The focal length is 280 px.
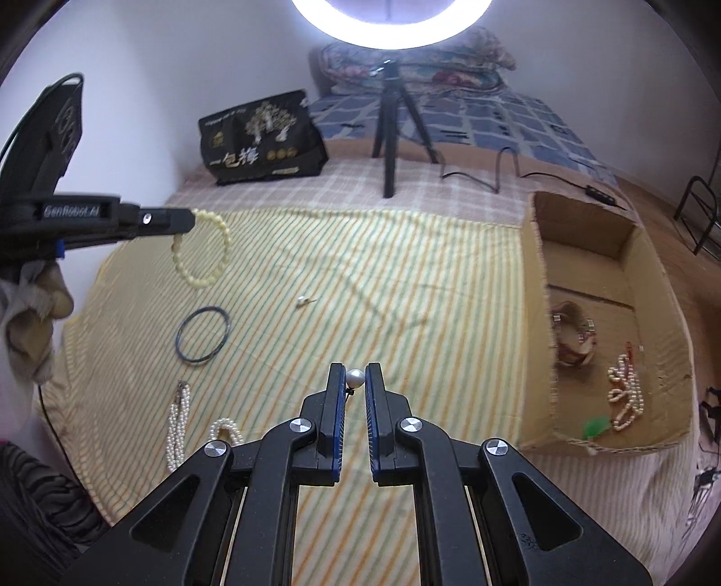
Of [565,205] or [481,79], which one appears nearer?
[565,205]

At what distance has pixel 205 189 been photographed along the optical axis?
0.479m

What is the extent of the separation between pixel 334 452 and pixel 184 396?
220 millimetres

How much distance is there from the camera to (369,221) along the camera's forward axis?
33.0cm

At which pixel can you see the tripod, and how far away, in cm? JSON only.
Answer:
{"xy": [392, 135], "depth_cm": 33.3}

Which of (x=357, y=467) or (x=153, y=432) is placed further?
(x=153, y=432)

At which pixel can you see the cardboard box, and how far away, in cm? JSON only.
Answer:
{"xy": [586, 252], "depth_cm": 25.0}

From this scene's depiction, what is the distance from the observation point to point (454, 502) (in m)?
0.047

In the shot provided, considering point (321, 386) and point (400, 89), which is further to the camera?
point (400, 89)

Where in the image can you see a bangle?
(203,333)

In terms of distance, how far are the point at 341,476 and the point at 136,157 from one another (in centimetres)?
64.6

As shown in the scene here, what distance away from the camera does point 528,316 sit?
213 millimetres

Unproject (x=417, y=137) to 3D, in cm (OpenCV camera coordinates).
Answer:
(13.9, -36.2, 53.4)

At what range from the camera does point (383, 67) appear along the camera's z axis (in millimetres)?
278

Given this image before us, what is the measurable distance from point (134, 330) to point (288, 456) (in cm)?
34.6

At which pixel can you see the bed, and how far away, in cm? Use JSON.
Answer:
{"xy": [406, 279], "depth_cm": 27.0}

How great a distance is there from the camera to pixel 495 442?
0.065 m

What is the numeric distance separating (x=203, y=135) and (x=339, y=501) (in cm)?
58.9

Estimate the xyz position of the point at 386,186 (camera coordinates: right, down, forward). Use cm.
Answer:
(4.6, -16.1, 37.1)

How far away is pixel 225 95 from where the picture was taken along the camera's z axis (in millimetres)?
540

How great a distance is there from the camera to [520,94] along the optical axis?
0.921 meters
